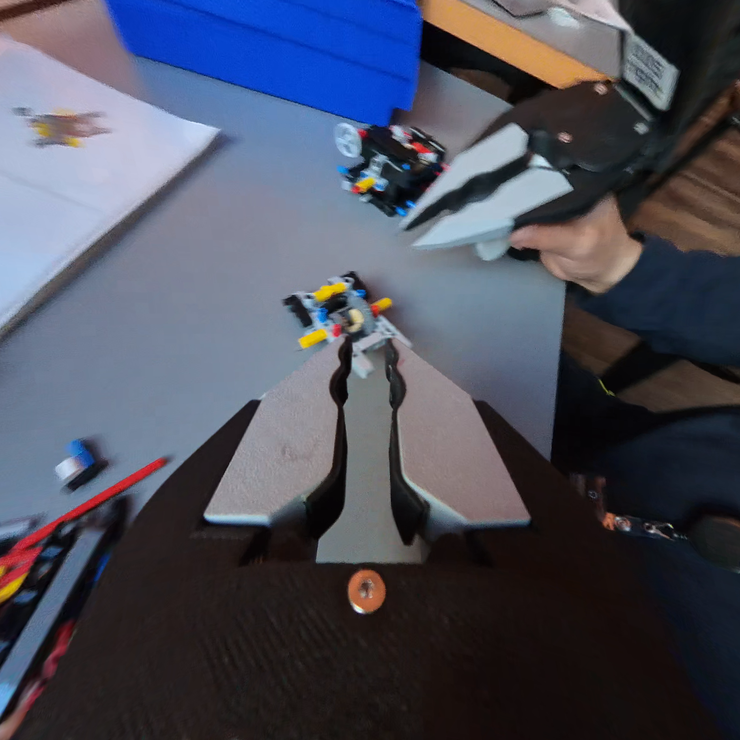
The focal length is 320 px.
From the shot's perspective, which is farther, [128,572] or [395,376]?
[395,376]

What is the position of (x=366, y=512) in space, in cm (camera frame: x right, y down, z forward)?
(-0.2, 8.3, 18.4)

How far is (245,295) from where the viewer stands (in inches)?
8.93

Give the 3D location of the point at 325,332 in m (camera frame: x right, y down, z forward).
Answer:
(-0.029, -0.025, 0.209)

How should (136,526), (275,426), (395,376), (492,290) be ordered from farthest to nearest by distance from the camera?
(492,290)
(395,376)
(275,426)
(136,526)

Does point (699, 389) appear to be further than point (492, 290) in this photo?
Yes

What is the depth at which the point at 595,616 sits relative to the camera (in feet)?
0.165

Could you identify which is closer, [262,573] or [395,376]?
[262,573]

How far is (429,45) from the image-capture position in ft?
1.548

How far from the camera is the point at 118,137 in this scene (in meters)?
0.257

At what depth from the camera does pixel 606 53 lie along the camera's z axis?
1.468ft

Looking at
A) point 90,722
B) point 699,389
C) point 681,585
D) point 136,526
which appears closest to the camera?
point 90,722

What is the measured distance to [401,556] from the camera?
17.8 cm

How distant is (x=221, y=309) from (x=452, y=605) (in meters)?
0.219

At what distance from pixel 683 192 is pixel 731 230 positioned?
38.7cm

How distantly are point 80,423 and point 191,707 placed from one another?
0.186 m

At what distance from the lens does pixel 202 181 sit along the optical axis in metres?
0.264

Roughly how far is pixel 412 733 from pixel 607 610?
0.118 ft

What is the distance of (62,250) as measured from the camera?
20.4 cm

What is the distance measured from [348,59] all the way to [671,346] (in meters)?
0.443

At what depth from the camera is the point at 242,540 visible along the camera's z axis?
2.37 inches

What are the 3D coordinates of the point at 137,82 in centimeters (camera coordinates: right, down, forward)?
(-21.9, -27.0, 29.9)

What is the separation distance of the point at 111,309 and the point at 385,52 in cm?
32.6
